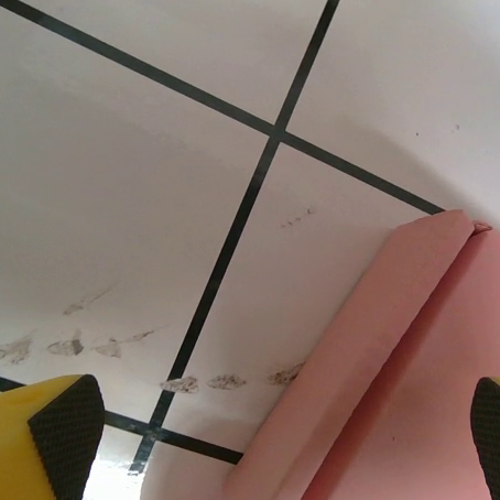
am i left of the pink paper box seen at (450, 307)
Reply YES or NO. YES
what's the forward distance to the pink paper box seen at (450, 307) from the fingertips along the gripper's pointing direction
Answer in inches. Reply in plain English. The along-axis distance from the fingertips to the pink paper box seen at (450, 307) works out to 0.8 inches.
